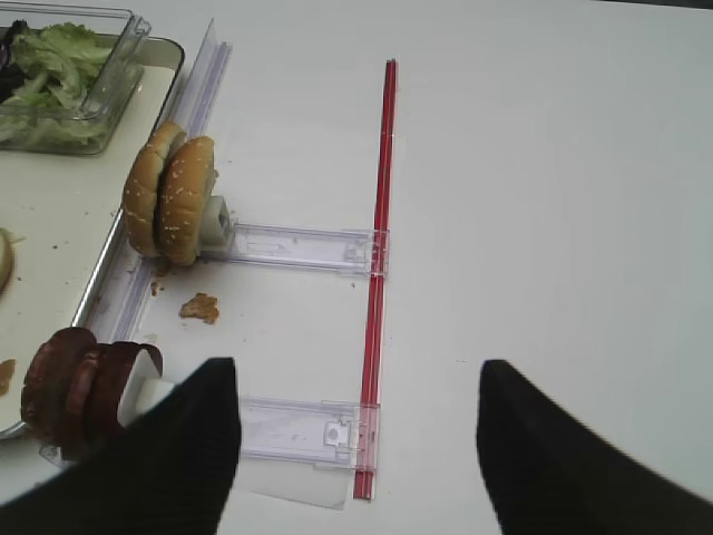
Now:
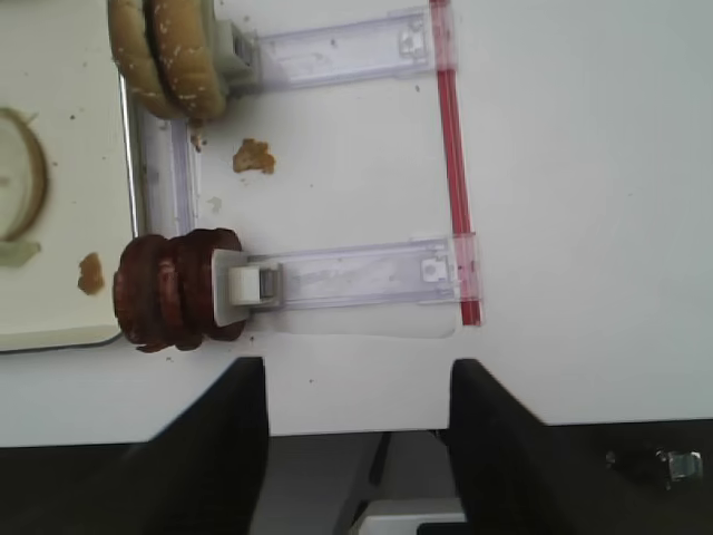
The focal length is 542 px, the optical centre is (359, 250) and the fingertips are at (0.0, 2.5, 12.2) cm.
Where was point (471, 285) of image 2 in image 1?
[368, 455]
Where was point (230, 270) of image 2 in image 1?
[146, 380]
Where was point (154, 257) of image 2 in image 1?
[82, 348]
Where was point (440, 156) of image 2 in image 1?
[361, 338]
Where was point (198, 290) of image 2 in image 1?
[111, 385]
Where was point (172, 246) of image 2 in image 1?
[100, 347]
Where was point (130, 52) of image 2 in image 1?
[142, 184]
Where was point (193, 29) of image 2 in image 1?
[197, 180]
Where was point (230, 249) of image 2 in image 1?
[154, 362]
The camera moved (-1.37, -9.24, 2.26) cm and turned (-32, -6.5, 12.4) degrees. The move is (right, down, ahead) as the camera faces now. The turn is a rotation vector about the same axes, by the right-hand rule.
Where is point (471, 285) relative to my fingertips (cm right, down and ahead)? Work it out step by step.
Same point in image 1: (368, 455)
Lens distortion: small
Corrected for the turn = (368, 455) rotated by (32, 6.5, -12.4) degrees = (439, 131)
Shift in y = 131 - 285 = -154 px
Pixels from centre = 131 - 250 = -119 px
Depth = (focal length × move down - pixels from centre × move ahead) / shift = (542 × (-9.24) - (-119) × 2.26) / (-154) = (-5008.08 - (-268.94)) / (-154) = -4739.14 / (-154) = 30.8 cm
Right of the camera = (x - centre x) × depth / focal length = (471 - 359) × 30.8 / 542 = 6.4 cm
Down from the camera = (y - centre y) × depth / focal length = (285 - 250) × 30.8 / 542 = 2.0 cm
From the fingertips = (right, down, depth) - fingertips = (6.4, 2.0, 30.8) - (0.0, 2.5, 12.2) = (6.4, -0.5, 18.6) cm
If I closed now, would that point be between the fingertips? no
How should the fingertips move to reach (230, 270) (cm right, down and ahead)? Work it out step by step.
Same point in image 1: (146, 380)
Lens distortion: small
Corrected for the turn = (146, 380) rotated by (32, 6.5, -12.4) degrees = (213, 108)
Shift in y = 108 - 270 = -162 px
Pixels from centre = 108 - 250 = -142 px
Depth = (focal length × move down - pixels from centre × move ahead) / shift = (542 × (-9.24) - (-142) × 2.26) / (-162) = (-5008.08 - (-320.92)) / (-162) = -4687.16 / (-162) = 28.9 cm
Right of the camera = (x - centre x) × depth / focal length = (230 - 359) × 28.9 / 542 = -6.9 cm
Down from the camera = (y - centre y) × depth / focal length = (270 - 250) × 28.9 / 542 = 1.1 cm
From the fingertips = (right, down, depth) - fingertips = (-6.9, 1.1, 28.9) - (0.0, 2.5, 12.2) = (-6.9, -1.4, 16.7) cm
If I closed now, would that point be between the fingertips? no
